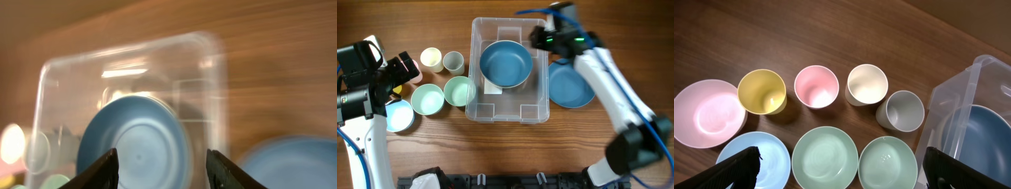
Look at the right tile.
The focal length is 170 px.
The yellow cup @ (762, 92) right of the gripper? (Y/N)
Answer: N
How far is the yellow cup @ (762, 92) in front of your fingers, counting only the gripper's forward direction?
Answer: 24.5cm
